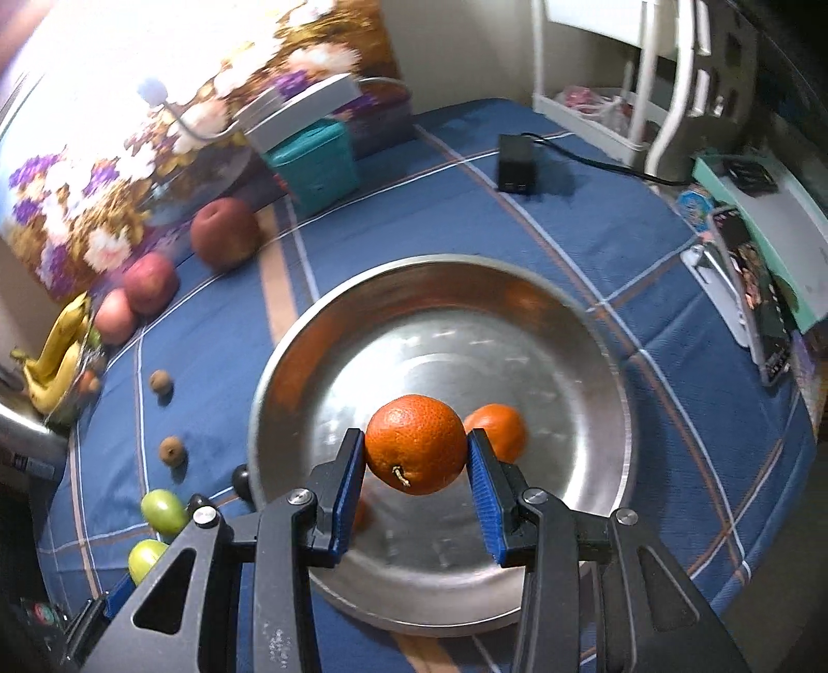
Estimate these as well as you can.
Which one is more distant from the lens: the teal box at (314, 160) or the steel bowl? Reply in plain English. The teal box is deeper.
How much is the width of the orange at (415, 438)? Measure in cm. Reply in plain English. I'd say 3.6 cm.
Using depth, how far is the black adapter at (516, 150) from the steel bowl at (470, 333)? Measure in cm. Reply in plain English. It comes to 19.3 cm.
Need depth of the orange at (415, 438) from the camera. Measure in cm. Reply in plain English. About 10.2 cm from the camera.
